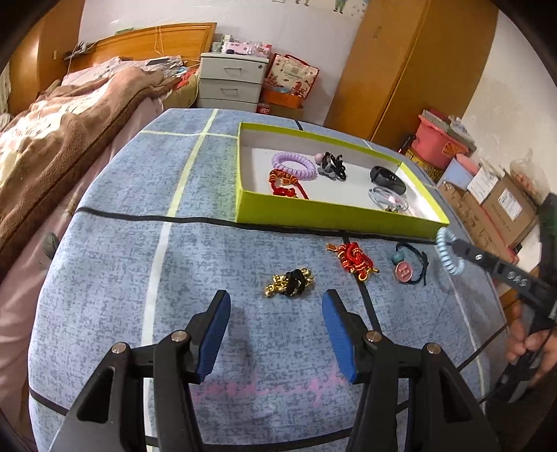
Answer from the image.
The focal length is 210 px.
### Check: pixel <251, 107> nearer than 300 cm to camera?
Yes.

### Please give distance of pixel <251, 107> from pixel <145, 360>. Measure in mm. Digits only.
1389

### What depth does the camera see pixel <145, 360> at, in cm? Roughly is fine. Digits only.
6

